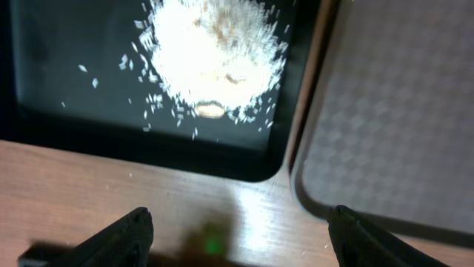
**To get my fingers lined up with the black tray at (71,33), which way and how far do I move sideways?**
left by 15.1 centimeters

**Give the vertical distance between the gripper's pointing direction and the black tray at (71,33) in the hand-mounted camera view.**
up by 5.9 centimeters

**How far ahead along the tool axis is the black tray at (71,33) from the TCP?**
16.2 centimeters

